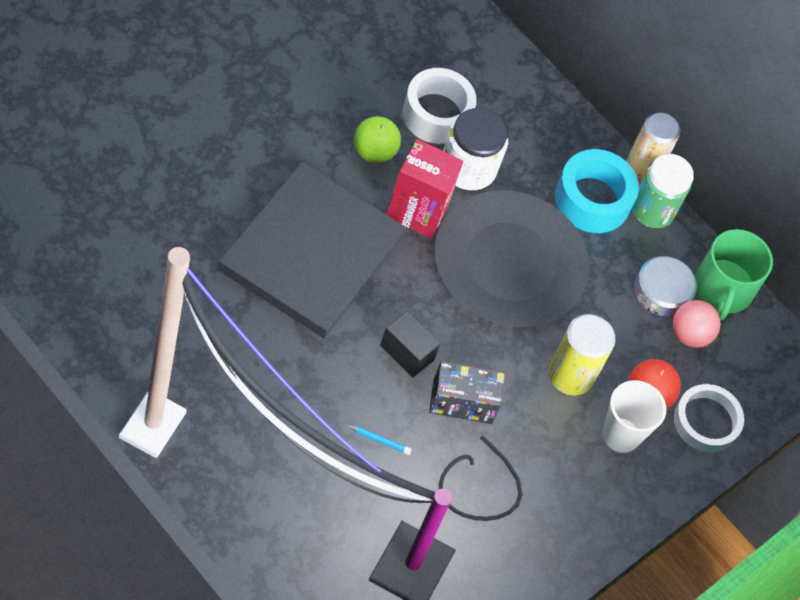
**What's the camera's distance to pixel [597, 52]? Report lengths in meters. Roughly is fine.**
In this image, the depth of pixel [597, 52] is roughly 3.5 metres.

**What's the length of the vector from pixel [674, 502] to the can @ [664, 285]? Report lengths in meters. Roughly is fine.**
Between pixel [674, 502] and the can @ [664, 285], the distance is 0.3 metres.

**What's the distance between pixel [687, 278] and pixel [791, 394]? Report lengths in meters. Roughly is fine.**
As the crow flies, pixel [687, 278] to pixel [791, 394] is 0.2 metres.

